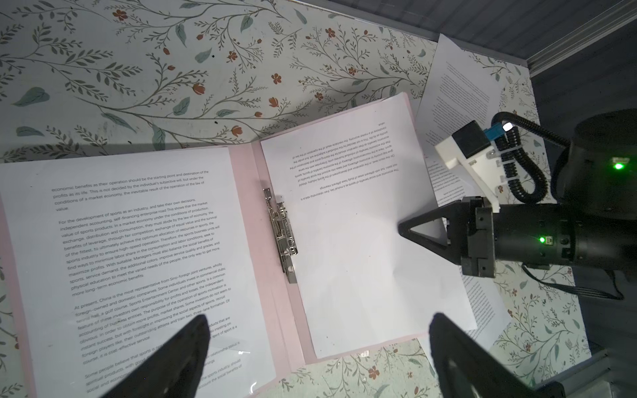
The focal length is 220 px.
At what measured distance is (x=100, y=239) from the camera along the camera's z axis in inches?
10.14

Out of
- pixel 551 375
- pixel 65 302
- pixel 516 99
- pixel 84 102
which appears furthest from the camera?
pixel 516 99

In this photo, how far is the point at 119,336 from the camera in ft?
0.822

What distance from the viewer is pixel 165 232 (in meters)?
0.280

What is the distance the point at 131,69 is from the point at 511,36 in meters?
0.825

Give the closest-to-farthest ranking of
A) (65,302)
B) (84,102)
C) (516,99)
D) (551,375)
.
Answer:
(65,302) < (84,102) < (551,375) < (516,99)

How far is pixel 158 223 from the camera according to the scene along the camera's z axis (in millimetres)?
279

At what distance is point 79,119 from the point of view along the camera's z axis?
0.268 m

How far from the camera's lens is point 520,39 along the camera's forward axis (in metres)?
0.585

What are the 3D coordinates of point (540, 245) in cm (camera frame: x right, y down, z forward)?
(20.9, 4.1, 21.0)

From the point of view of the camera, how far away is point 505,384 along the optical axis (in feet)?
0.200

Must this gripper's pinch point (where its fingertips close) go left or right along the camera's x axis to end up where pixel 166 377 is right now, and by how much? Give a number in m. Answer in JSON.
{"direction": "left", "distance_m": 0.046}

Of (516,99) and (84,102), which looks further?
(516,99)

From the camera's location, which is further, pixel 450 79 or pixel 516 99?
pixel 516 99

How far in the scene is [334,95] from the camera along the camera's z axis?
39.5 centimetres

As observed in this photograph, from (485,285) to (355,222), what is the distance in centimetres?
34.7

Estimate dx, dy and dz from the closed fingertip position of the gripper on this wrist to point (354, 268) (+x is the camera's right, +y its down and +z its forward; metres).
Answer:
(0.049, 0.036, 0.206)

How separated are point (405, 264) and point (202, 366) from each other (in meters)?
0.255

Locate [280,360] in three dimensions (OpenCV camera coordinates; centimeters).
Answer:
(-5.2, 20.4, 30.2)

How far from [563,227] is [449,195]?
253 millimetres

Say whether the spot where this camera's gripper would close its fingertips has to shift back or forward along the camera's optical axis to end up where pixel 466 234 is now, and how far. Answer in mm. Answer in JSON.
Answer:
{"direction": "forward", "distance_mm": 150}

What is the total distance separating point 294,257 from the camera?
31.5 cm

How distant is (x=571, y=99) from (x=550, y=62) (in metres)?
0.119

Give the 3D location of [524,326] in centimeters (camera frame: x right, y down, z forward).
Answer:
(43.1, 25.0, 46.8)

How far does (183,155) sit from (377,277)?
300mm

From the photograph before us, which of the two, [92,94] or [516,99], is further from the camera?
[516,99]

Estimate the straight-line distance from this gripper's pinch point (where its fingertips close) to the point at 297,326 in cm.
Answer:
25.2
